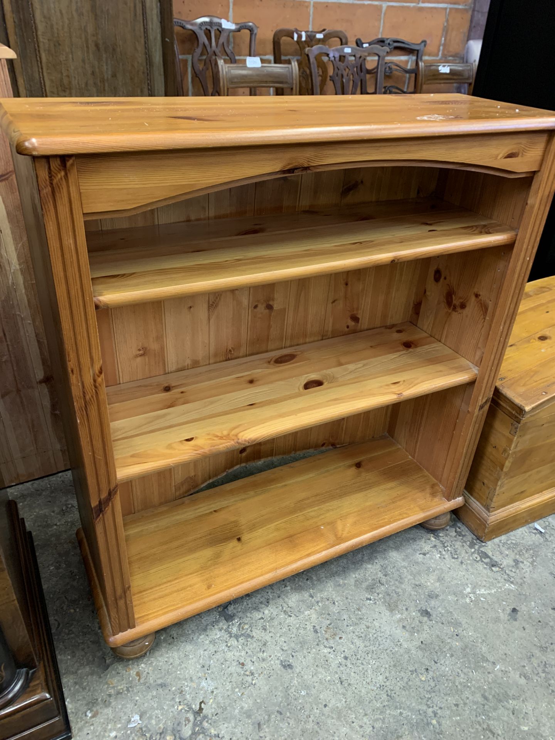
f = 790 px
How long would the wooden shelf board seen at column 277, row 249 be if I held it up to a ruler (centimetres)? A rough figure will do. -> 84 cm
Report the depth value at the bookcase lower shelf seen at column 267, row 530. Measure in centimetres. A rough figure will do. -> 191 cm
